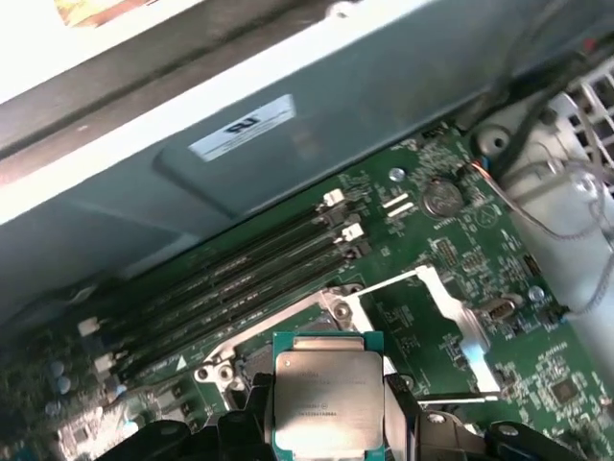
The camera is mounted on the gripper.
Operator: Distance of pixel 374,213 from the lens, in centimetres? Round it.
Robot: 21
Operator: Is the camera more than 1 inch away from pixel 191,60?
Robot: yes
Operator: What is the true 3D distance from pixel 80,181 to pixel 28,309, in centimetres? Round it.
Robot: 15
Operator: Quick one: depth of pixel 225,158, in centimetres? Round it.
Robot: 12
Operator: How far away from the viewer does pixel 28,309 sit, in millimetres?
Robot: 172
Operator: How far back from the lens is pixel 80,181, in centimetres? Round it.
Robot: 7
